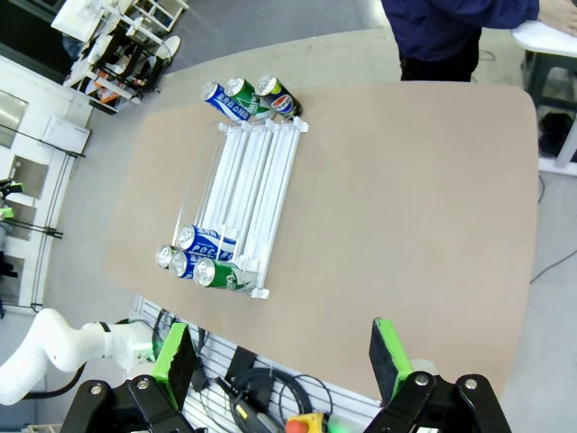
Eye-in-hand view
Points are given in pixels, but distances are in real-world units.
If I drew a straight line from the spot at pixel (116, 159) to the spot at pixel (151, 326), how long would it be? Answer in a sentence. From the spot at pixel (116, 159) to the spot at pixel (151, 326) it is 2.448 metres.
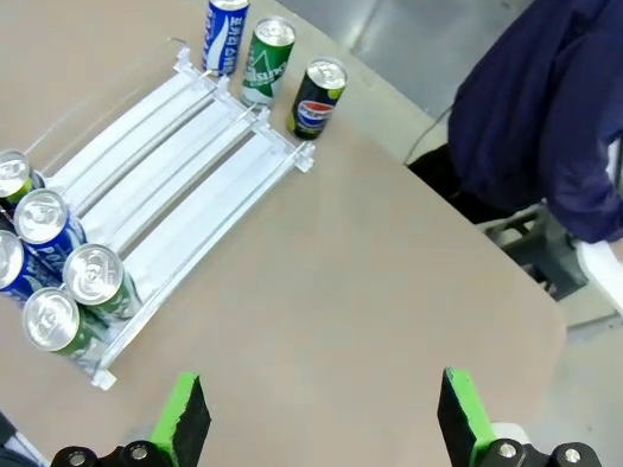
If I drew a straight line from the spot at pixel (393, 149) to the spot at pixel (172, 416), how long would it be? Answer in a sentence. From the spot at pixel (393, 149) to the spot at pixel (172, 416) it is 1.699 metres.
